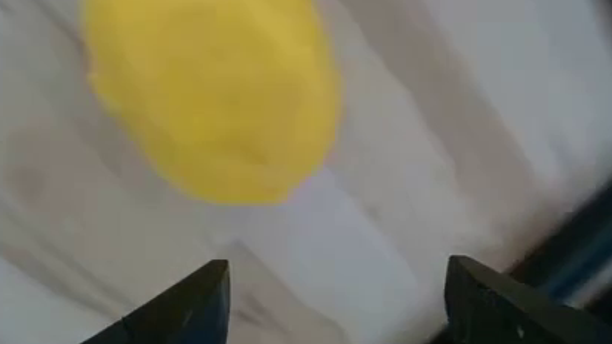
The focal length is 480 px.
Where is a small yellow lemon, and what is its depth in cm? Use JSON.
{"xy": [209, 64], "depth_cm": 16.2}
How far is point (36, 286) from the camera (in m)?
0.178
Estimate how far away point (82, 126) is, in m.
0.165
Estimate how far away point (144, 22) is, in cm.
15.6
